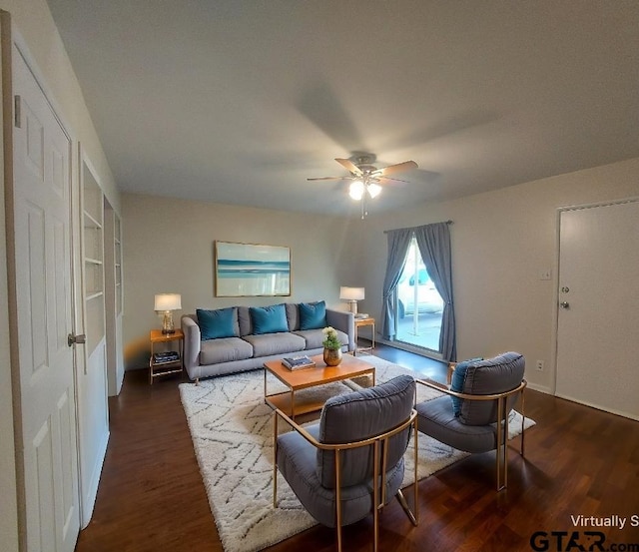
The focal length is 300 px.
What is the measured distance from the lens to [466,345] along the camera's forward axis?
13.7 ft

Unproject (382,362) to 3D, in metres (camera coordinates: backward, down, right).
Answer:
(-4.34, 1.26, 0.92)

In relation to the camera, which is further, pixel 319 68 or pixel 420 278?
pixel 420 278

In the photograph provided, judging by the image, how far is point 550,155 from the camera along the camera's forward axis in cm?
265

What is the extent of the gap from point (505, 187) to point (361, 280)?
3021mm

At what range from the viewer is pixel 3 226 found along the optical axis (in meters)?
0.84

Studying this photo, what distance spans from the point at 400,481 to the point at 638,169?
11.1ft

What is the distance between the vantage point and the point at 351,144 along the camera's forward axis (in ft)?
7.98

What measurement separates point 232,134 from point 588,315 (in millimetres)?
3778

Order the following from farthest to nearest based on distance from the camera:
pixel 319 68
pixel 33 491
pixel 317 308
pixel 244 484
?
pixel 317 308
pixel 244 484
pixel 319 68
pixel 33 491

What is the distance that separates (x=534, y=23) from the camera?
126 centimetres

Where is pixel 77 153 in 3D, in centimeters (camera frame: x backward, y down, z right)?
(-165, -68, -133)

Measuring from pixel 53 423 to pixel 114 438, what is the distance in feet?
5.00

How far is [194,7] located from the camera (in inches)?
47.5

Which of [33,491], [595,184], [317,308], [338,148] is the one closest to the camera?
[33,491]

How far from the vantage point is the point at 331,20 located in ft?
4.11

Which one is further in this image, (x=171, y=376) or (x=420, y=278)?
(x=420, y=278)

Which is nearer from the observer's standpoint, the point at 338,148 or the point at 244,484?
the point at 244,484

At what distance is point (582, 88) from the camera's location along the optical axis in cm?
168

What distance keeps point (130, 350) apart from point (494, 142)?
4.78 meters

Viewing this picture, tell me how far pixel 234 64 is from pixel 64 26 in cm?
71

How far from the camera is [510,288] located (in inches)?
143

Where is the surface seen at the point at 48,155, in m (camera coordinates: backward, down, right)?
(-1.20, -0.49, -1.09)
